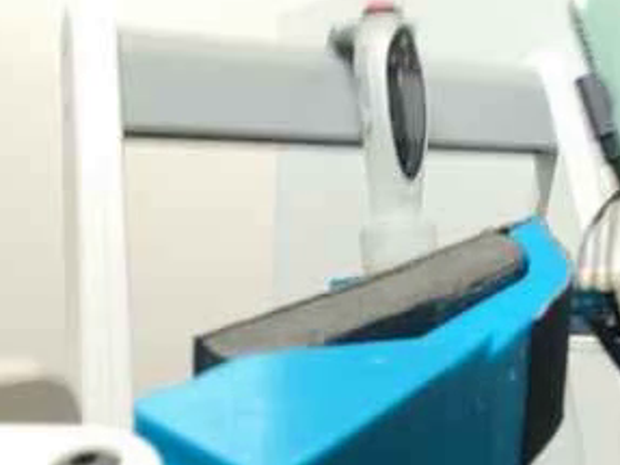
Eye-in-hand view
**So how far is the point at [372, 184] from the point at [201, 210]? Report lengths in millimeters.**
684 mm.

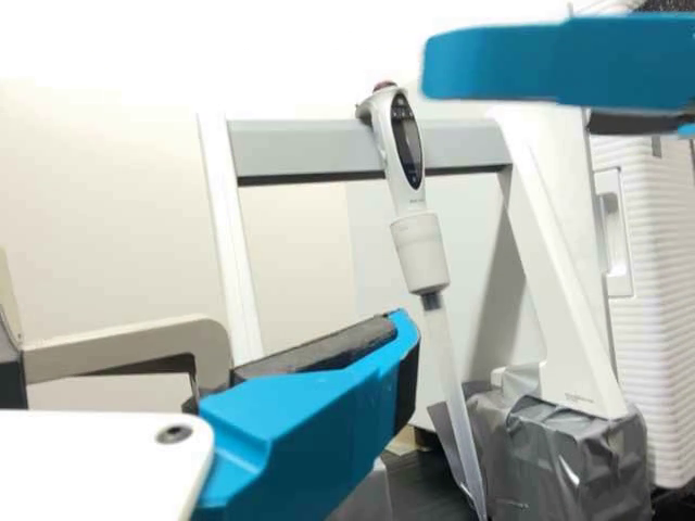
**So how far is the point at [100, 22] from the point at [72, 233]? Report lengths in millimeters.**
417 mm.

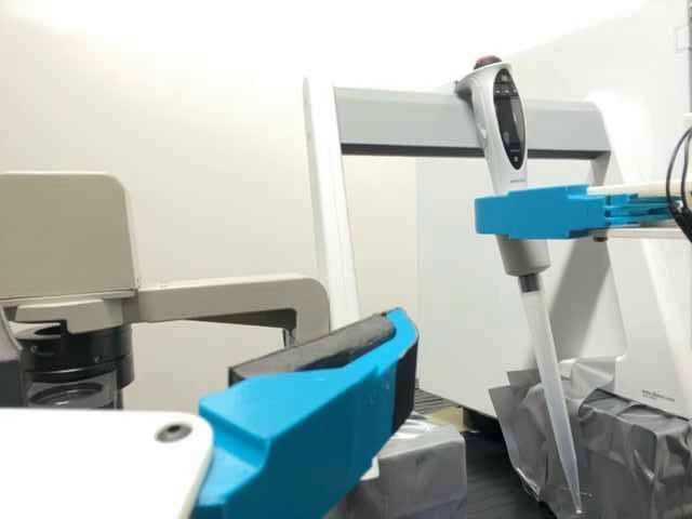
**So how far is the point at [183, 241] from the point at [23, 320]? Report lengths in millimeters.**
714 mm.

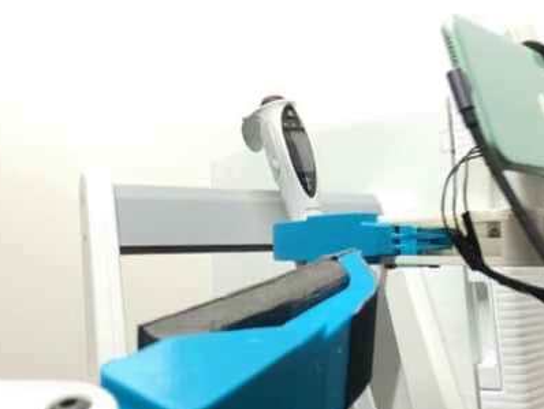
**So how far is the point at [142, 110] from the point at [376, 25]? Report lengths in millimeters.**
449 mm.

